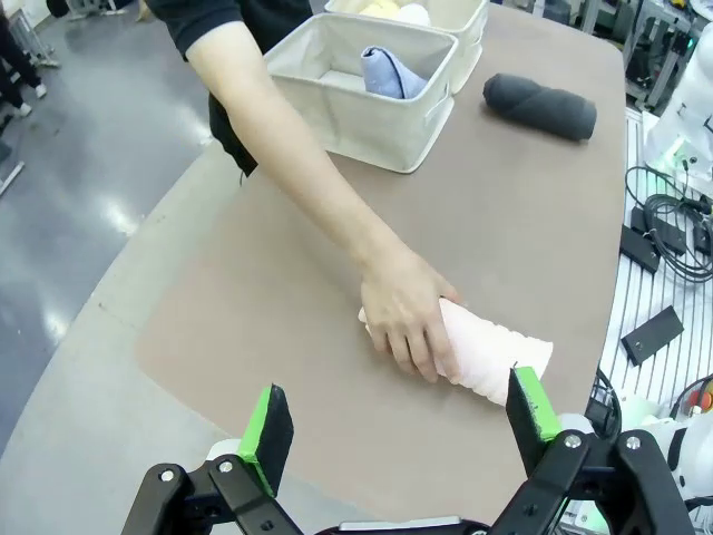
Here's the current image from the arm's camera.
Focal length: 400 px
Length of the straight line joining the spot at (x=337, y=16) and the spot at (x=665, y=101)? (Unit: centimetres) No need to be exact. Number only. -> 241
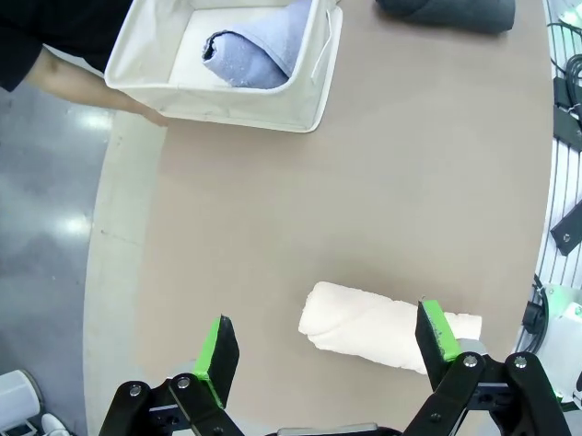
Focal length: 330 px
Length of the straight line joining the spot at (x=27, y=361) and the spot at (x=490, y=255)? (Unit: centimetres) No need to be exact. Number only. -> 293
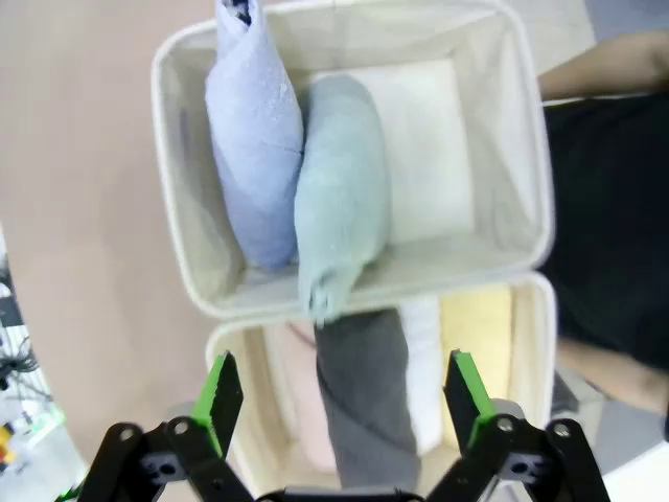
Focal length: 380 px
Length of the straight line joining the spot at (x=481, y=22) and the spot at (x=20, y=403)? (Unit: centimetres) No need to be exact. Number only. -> 100
